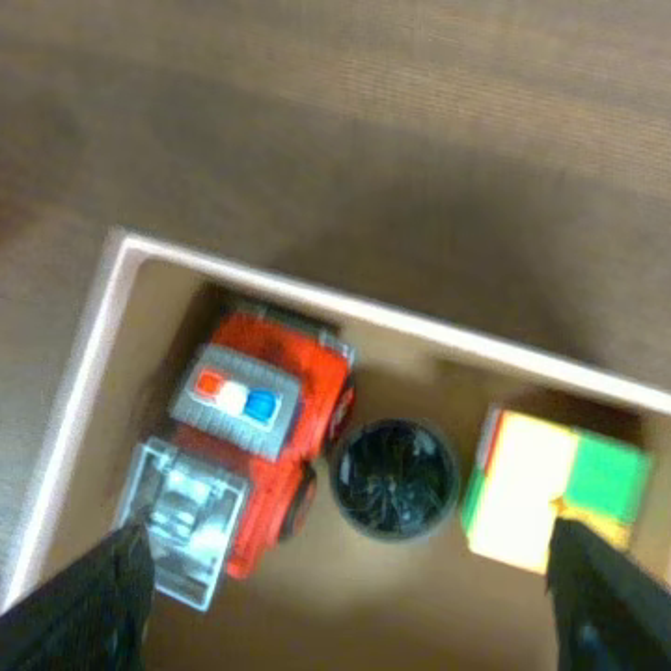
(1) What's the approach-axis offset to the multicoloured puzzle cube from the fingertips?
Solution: 10.2 cm
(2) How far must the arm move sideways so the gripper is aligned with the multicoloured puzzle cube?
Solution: 7.8 cm to the right
